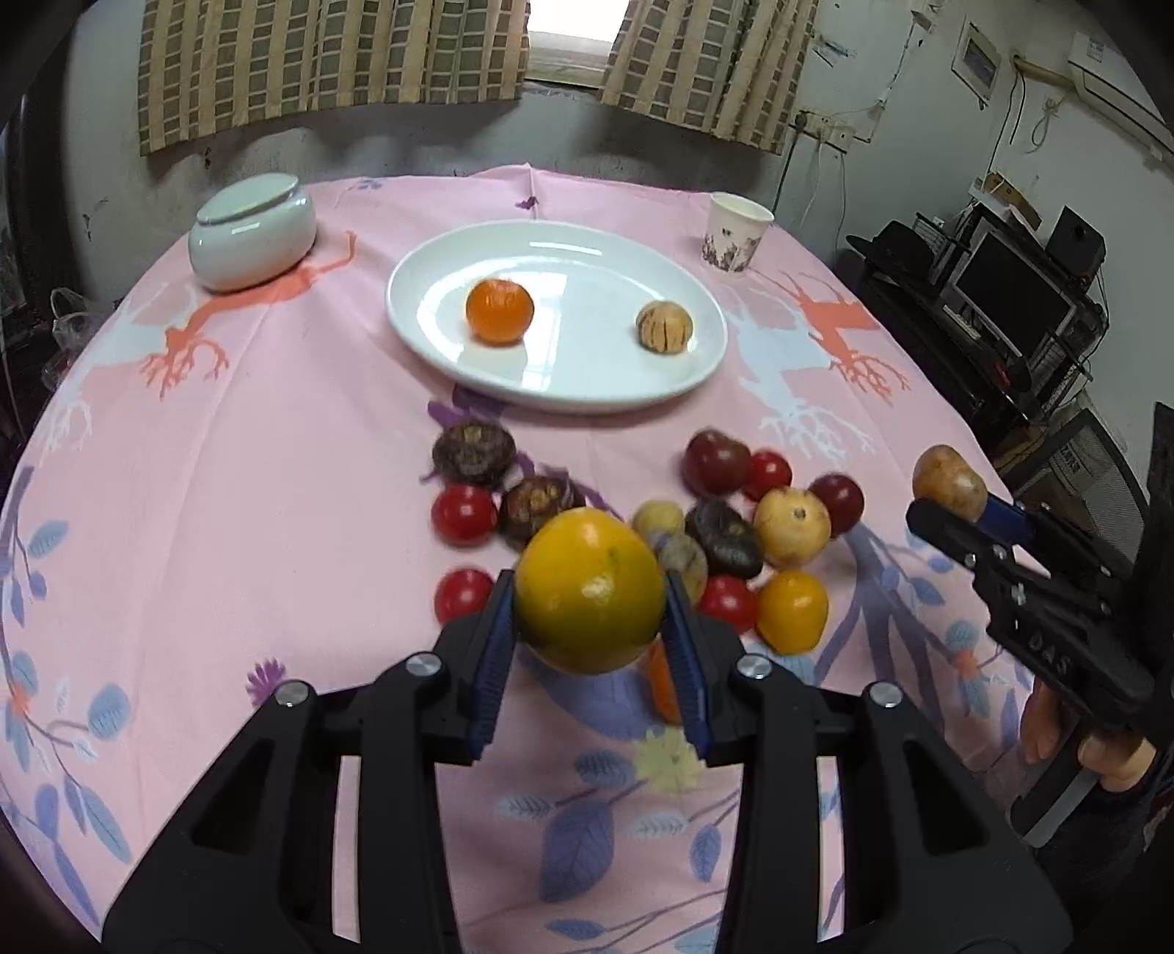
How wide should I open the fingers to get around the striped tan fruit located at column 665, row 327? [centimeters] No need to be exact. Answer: 4 centimeters
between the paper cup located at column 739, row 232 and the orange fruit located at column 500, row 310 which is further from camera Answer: the paper cup
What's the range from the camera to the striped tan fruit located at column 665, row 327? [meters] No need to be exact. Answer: 0.30 meters
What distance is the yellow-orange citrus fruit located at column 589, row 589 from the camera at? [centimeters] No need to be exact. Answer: 10 centimeters
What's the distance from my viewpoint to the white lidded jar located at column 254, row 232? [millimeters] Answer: 271 millimeters
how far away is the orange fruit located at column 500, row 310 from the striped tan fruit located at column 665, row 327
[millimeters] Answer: 115 millimeters
